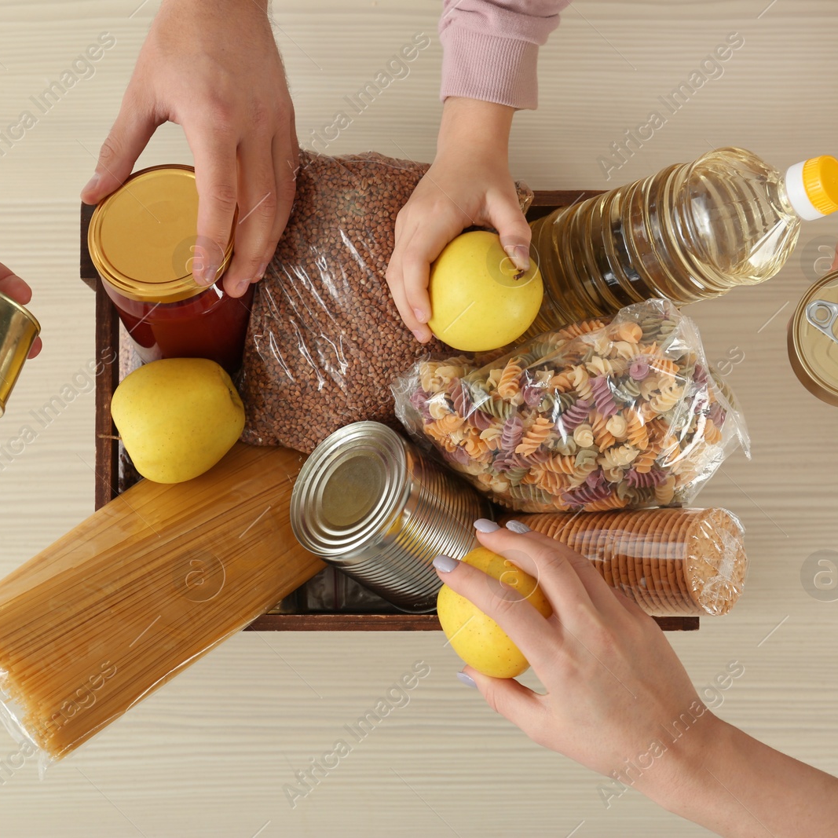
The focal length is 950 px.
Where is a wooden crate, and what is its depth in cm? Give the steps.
Position in the image: (126, 477)
Endpoints: (101, 376), (699, 627)
Apparent size = √((699 - 101)² + (627 - 376)²) = 649 px
True size ≈ 41.6 cm
Depth = focal length · true size / apparent size = 950 · 41.6 / 649 = 60.9 cm
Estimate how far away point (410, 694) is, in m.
0.69
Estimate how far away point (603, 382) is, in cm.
54.8
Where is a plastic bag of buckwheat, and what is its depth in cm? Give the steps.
Position in the image: (332, 304)
Endpoints: (294, 448), (370, 153)
Apparent size = √((370 - 294)² + (448 - 153)²) = 305 px
True size ≈ 19.4 cm
Depth = focal length · true size / apparent size = 950 · 19.4 / 305 = 60.4 cm
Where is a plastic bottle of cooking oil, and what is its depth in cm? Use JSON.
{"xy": [679, 234], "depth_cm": 56.9}
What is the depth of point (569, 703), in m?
0.48
